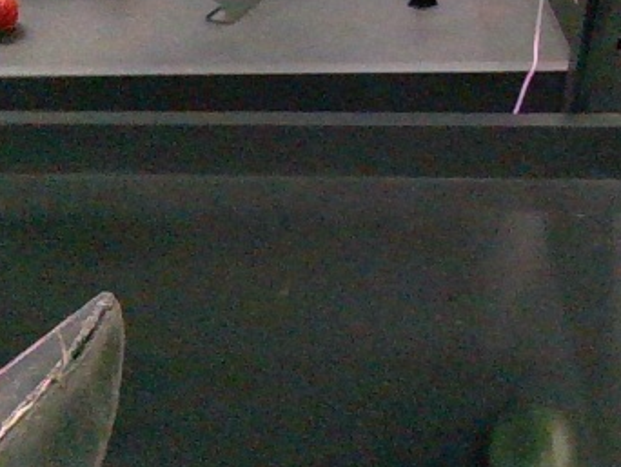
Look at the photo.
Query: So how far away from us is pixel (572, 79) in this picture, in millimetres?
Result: ~758 mm
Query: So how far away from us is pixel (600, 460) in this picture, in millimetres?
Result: ~508 mm
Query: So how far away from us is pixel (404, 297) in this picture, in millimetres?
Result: ~660 mm
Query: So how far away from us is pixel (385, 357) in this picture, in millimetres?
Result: ~603 mm
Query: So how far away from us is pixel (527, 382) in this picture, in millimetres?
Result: ~570 mm
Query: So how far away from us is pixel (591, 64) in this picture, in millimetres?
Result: ~720 mm
